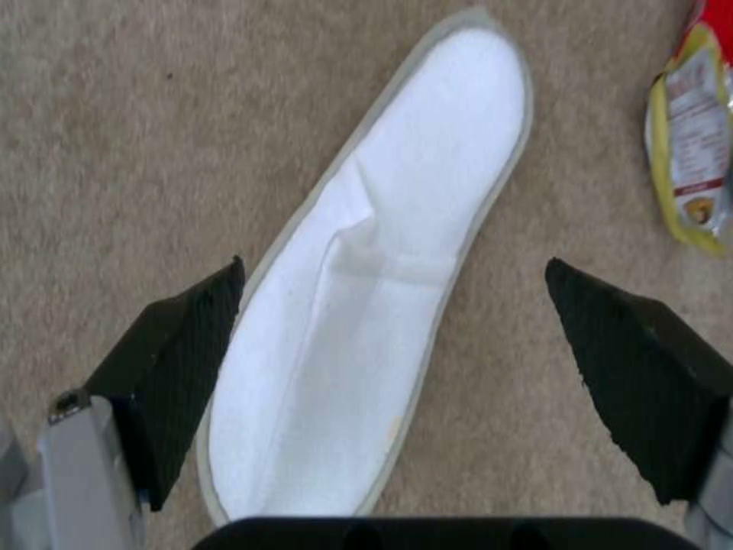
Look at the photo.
- From the camera, how far is the yellow-edged snack packet (mm)? A rough figure will do. Reply in plain English.
- About 239 millimeters.
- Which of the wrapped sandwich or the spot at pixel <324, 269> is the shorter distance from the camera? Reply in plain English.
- No wrapped sandwich in view, so I can't say.
- Work out how far the spot at pixel <46, 30> is from the spot at pixel <521, 86>. Answer in mm. A rough figure will do. Reply in plain English.
- Around 290 millimeters, point to point.
- Farther one, the spot at pixel <81, 122> or the spot at pixel <553, 357>? Reply in plain English.
- The spot at pixel <553, 357> is further.
